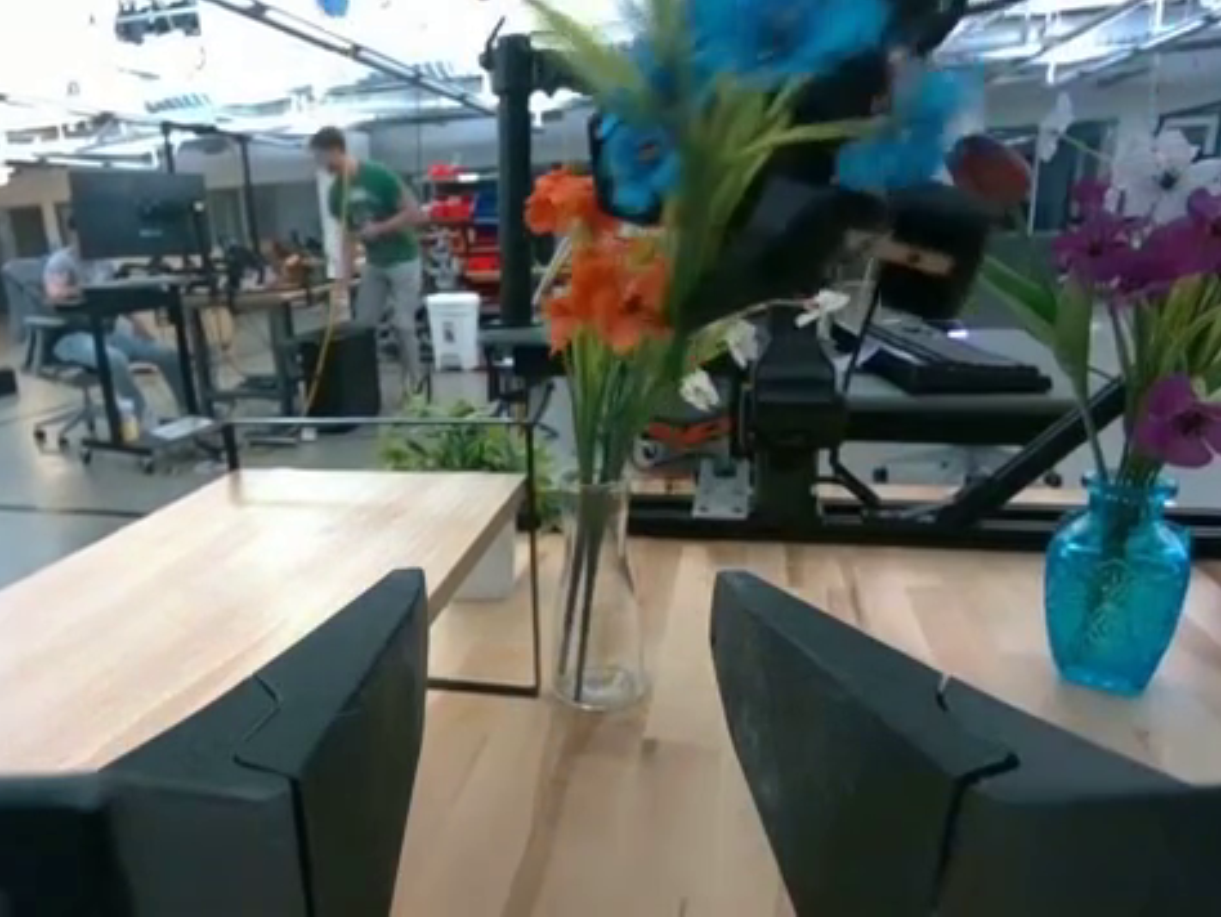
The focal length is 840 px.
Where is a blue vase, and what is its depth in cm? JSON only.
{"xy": [1116, 557], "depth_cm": 48.7}
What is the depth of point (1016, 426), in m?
1.120
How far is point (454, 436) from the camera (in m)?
0.641
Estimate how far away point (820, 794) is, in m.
0.078
